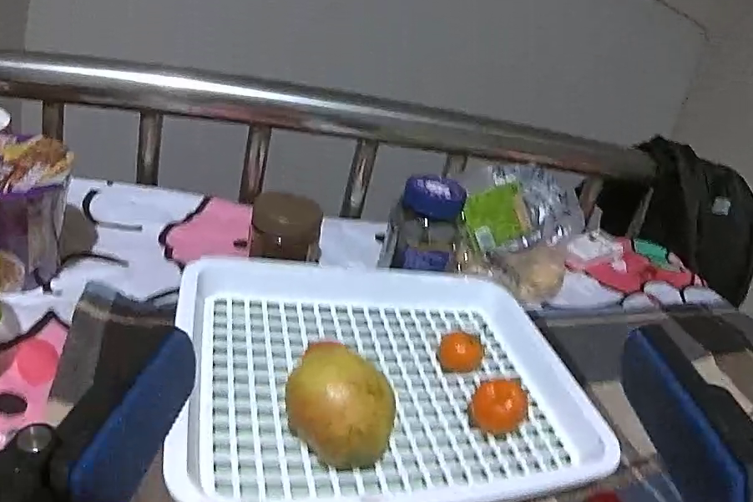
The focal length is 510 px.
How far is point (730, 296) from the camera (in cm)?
89.2
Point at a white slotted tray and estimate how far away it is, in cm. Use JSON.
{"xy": [235, 466], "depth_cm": 27.2}
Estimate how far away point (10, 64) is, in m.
0.49
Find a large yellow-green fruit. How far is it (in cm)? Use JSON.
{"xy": [337, 398], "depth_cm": 27.7}
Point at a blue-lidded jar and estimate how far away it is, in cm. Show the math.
Location: (421, 236)
Opposite edges: (415, 269), (432, 175)
Size in the image = √((432 − 415)² + (269 − 175)²) = 96 px
Real size ≈ 9.6 cm
Depth = focal length × real size ÷ size in the image = 510 × 9.6 ÷ 96 = 51.0 cm
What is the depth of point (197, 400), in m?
0.31
